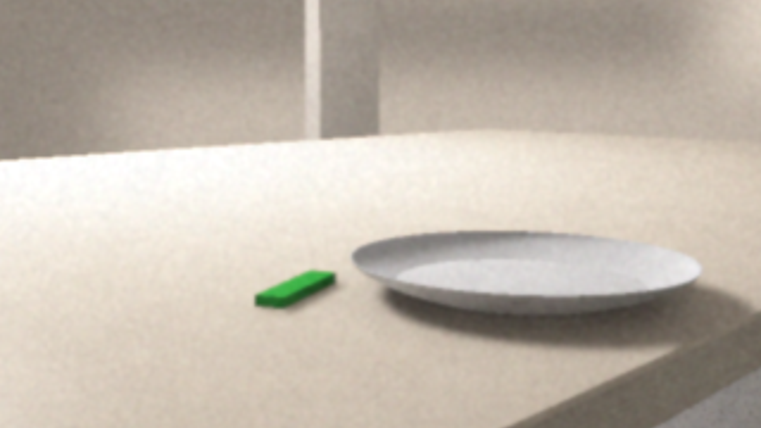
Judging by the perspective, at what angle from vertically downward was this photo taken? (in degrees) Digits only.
82
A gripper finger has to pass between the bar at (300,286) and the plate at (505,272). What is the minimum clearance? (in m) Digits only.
0.014
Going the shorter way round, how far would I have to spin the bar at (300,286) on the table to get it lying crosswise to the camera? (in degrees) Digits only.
70
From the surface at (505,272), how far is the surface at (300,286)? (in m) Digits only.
0.118
